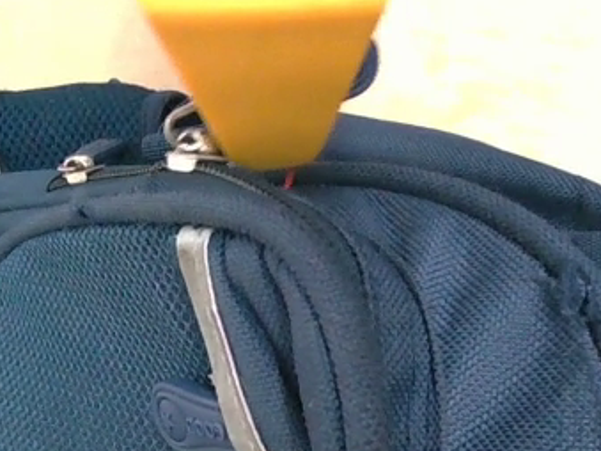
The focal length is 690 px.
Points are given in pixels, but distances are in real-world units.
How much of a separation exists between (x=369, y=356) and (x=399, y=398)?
0.085ft

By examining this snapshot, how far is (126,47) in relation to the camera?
35.8 cm

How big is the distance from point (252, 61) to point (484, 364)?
58mm

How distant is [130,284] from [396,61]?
0.652 feet

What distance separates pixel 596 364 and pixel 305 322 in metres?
0.048

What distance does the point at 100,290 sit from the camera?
128 millimetres

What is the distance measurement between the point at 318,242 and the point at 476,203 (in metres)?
0.043

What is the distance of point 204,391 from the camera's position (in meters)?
0.112

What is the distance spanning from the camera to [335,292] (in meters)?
0.089

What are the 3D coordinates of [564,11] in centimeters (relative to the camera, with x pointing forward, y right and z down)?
(27.5, 10.5, -8.4)

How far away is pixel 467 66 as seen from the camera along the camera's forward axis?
28.1 centimetres

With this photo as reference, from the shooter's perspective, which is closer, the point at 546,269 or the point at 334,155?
the point at 546,269

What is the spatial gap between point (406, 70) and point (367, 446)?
0.767 ft

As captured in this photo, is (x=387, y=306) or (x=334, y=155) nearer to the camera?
(x=387, y=306)

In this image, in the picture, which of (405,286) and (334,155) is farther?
(334,155)

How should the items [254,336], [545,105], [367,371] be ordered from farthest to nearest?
1. [545,105]
2. [254,336]
3. [367,371]

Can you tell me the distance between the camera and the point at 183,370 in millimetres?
117

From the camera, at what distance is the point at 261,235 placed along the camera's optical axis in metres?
0.103

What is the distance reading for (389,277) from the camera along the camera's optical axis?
0.119 m

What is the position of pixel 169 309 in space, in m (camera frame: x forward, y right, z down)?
(0.121, -0.022, 0.015)

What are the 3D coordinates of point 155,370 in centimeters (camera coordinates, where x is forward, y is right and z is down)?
(12.0, -2.5, 2.5)

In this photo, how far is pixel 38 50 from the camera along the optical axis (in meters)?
0.380

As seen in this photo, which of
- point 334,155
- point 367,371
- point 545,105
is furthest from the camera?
point 545,105
